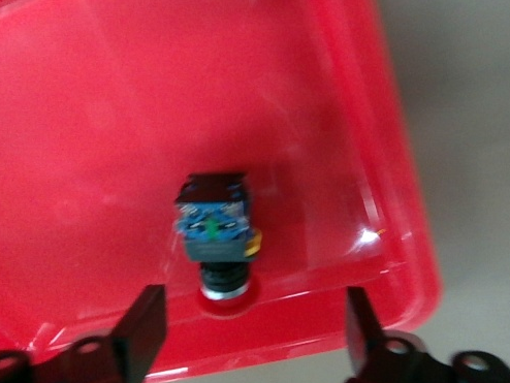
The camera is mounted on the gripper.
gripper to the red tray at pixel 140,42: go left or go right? left
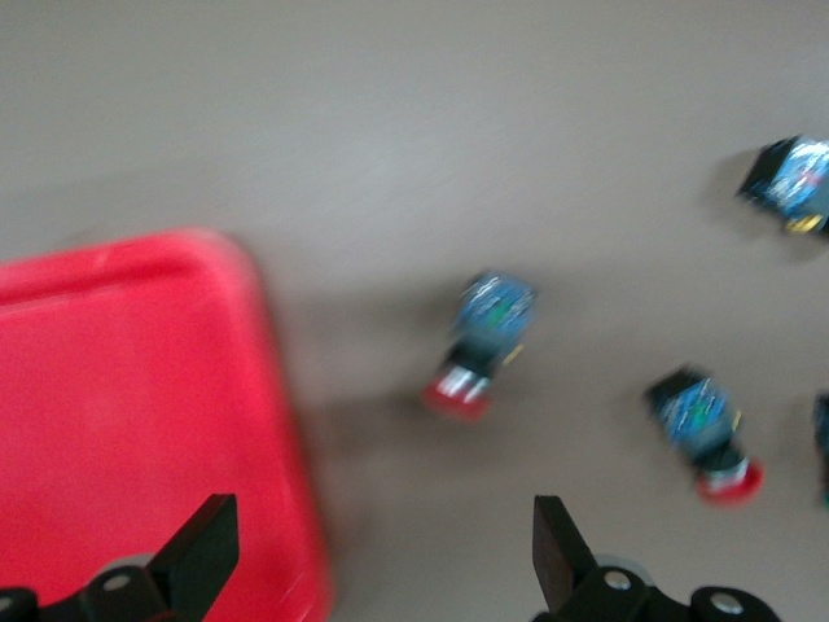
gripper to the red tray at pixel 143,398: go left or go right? left
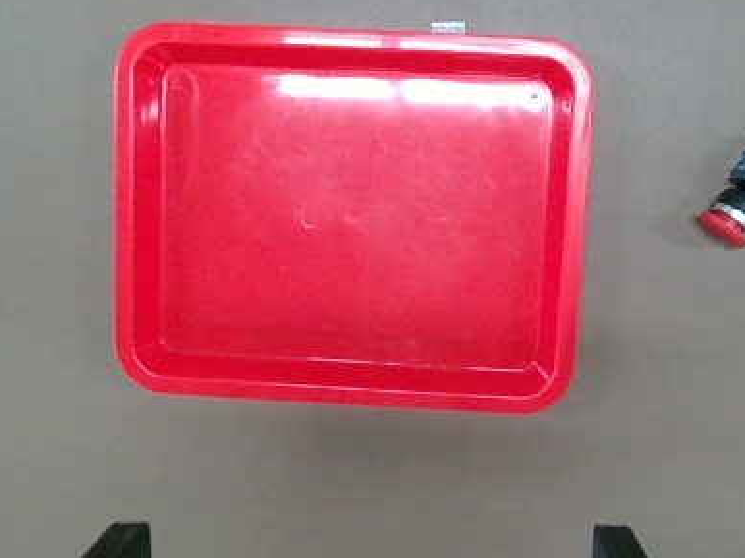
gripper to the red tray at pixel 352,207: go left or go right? left
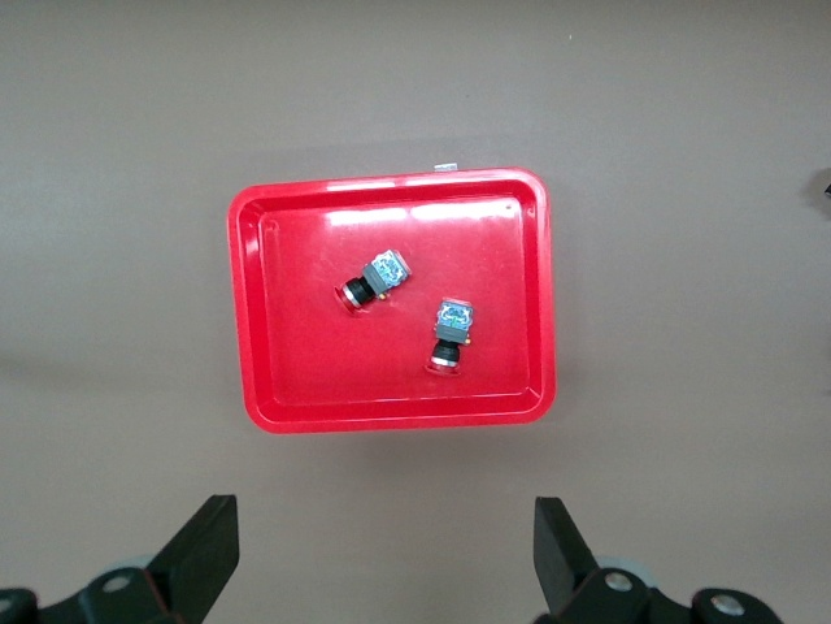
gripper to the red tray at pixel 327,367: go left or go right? left
